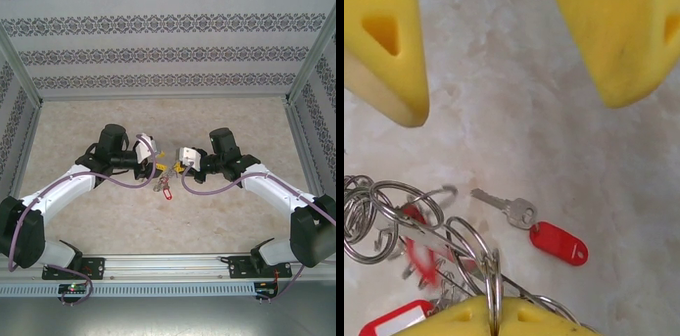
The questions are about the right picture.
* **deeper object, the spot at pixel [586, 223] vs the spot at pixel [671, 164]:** The spot at pixel [671, 164]
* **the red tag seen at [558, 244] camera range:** 28.9 centimetres
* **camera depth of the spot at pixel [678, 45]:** 7.8 centimetres
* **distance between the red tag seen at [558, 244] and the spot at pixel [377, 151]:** 15.5 centimetres
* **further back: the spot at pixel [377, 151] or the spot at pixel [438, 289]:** The spot at pixel [377, 151]
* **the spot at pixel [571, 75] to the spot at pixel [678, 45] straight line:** 33.5 centimetres
